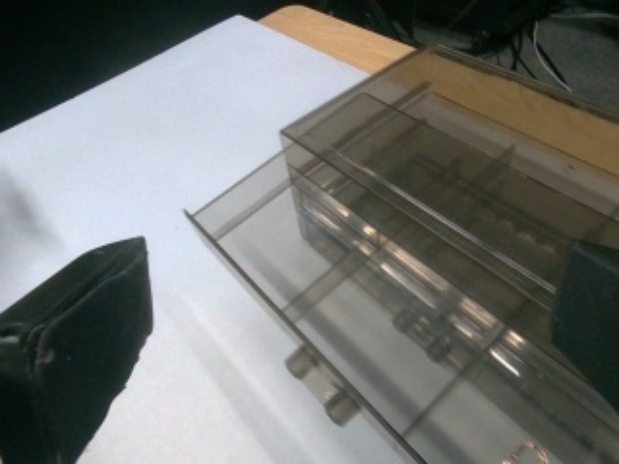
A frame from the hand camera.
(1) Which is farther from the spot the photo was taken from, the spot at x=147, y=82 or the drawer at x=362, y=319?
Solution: the spot at x=147, y=82
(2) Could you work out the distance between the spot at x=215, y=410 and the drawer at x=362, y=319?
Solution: 10.7 cm
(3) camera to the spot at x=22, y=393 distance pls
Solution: 5.6 cm
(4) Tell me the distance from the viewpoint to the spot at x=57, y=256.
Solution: 34.4 cm
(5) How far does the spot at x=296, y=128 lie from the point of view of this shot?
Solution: 24.0 cm
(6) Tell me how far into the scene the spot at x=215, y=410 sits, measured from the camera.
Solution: 25.2 cm
